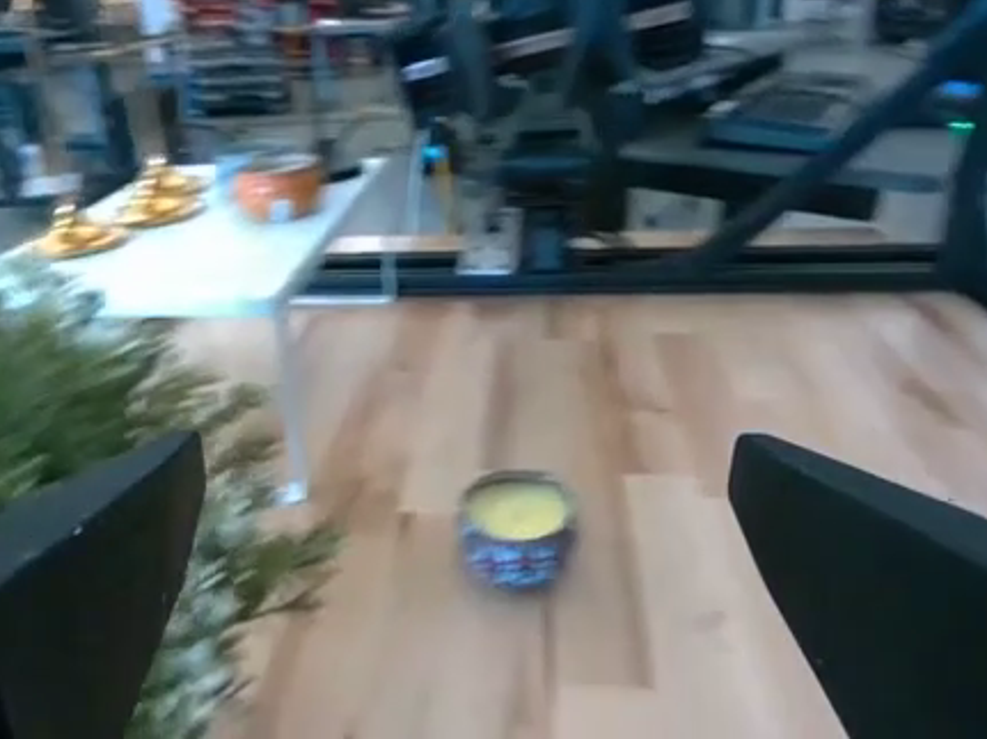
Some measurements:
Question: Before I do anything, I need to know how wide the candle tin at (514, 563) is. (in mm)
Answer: Maybe 62 mm.

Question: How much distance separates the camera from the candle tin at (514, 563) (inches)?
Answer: The depth is 15.4 in.

